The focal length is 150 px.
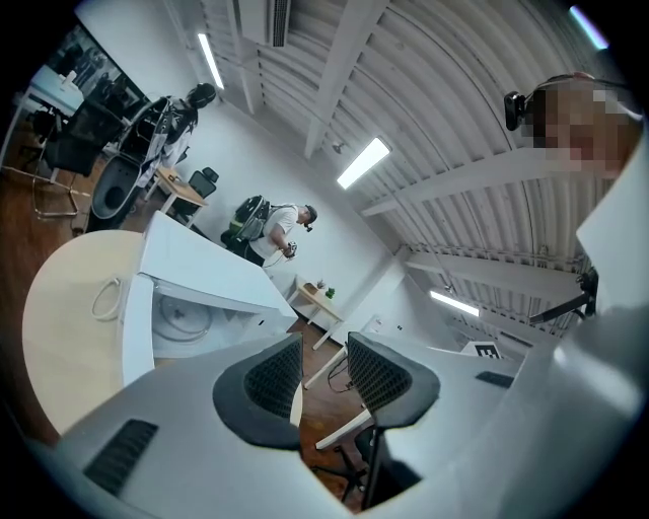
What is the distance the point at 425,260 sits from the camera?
301.4 cm

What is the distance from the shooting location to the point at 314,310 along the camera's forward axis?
3.384 meters

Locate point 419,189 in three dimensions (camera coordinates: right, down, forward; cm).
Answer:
(126.5, -94.9, 176.7)

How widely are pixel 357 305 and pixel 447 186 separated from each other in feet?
9.541

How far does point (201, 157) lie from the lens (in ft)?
7.342

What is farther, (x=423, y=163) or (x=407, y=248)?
(x=407, y=248)

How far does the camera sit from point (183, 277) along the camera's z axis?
0.218 metres

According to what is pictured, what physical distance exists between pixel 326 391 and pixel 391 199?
3025mm

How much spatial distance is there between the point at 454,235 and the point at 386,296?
2077mm

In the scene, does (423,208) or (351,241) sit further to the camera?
(351,241)

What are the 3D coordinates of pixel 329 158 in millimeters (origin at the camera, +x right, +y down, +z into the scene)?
(83, -2117, 2873)

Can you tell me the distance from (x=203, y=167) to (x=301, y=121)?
212.8cm

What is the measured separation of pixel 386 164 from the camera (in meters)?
2.027

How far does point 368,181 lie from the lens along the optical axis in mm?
2692

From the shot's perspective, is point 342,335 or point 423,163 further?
point 342,335

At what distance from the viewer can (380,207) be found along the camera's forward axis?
104.55 inches

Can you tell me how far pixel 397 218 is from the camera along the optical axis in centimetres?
302.9
